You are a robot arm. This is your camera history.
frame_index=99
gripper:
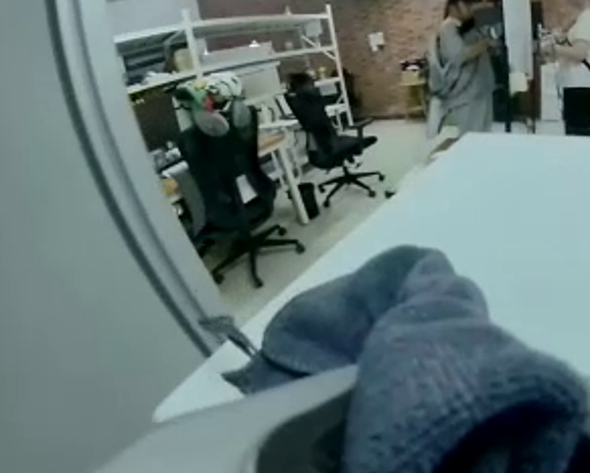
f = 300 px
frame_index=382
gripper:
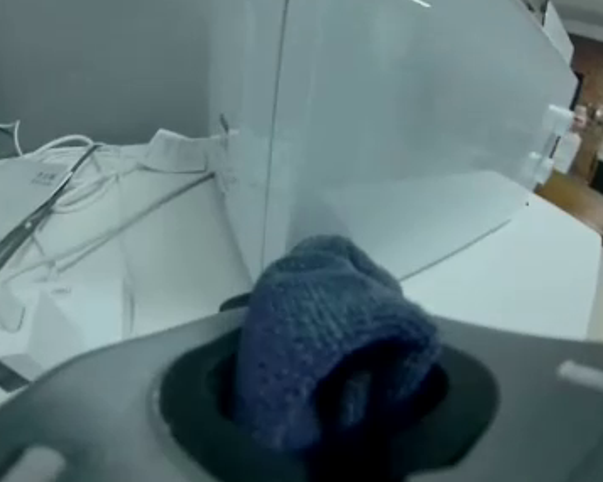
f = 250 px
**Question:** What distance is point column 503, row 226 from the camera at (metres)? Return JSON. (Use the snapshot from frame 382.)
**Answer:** {"result_m": 0.35}

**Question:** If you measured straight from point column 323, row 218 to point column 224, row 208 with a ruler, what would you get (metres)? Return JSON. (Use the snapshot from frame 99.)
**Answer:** {"result_m": 0.89}

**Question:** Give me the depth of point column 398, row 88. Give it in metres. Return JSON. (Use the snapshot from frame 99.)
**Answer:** {"result_m": 4.70}

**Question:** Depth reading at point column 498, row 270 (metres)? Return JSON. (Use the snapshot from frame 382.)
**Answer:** {"result_m": 0.28}

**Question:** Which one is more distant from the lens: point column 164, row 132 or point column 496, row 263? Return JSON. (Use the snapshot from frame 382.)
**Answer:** {"result": "point column 164, row 132"}

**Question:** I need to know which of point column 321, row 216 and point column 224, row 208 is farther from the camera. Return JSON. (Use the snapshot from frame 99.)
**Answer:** {"result": "point column 321, row 216"}

